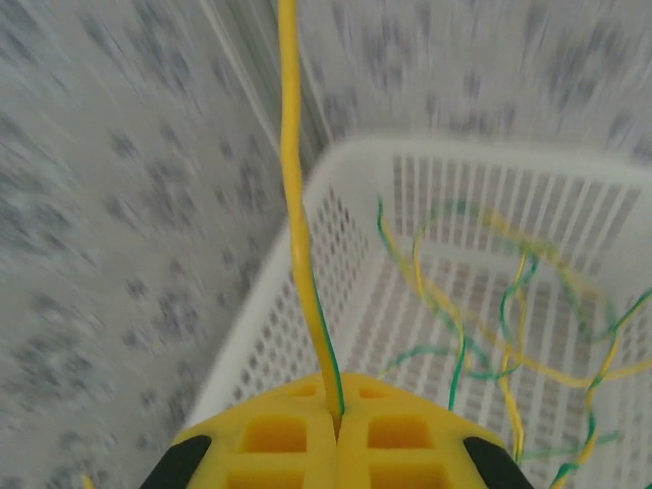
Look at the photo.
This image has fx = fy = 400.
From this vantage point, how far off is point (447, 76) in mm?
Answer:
261
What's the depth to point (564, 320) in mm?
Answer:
306
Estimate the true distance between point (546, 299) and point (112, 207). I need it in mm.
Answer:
315
